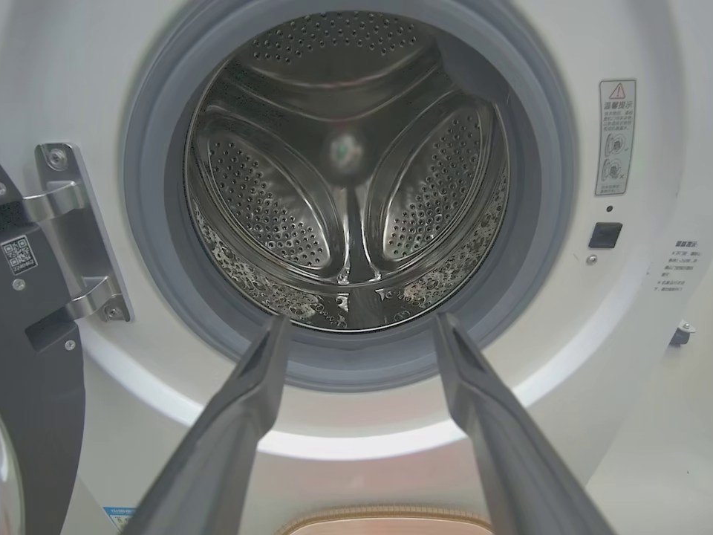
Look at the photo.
The surface at (350, 468) appears at a camera distance of 0.360 m.
The range from the camera to the surface at (316, 111) is 0.488 m.
From where the picture was taken, the surface at (544, 179) is about 0.246 m away.
Of the surface at (79, 203) and the surface at (301, 86), the camera is farther from the surface at (301, 86).
